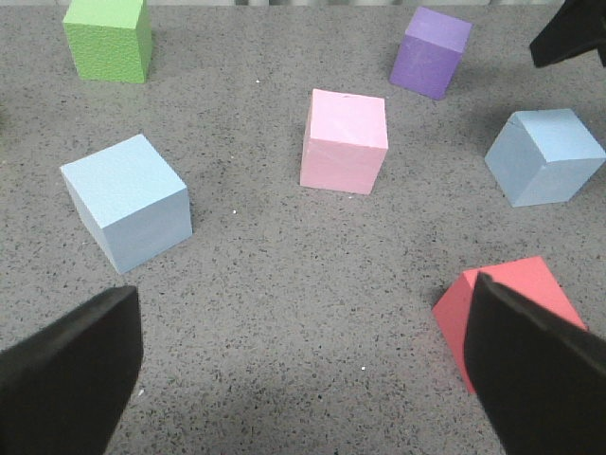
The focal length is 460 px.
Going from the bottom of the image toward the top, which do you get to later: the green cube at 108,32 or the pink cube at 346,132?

the green cube

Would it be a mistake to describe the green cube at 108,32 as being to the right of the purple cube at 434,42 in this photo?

yes

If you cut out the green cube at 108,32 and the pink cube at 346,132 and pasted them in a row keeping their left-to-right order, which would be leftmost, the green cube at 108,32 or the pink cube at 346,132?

the green cube

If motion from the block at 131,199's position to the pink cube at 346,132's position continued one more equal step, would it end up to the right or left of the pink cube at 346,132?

right

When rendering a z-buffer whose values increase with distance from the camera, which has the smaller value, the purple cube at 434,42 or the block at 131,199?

the block

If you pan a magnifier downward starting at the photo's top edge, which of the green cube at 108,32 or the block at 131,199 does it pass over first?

the green cube

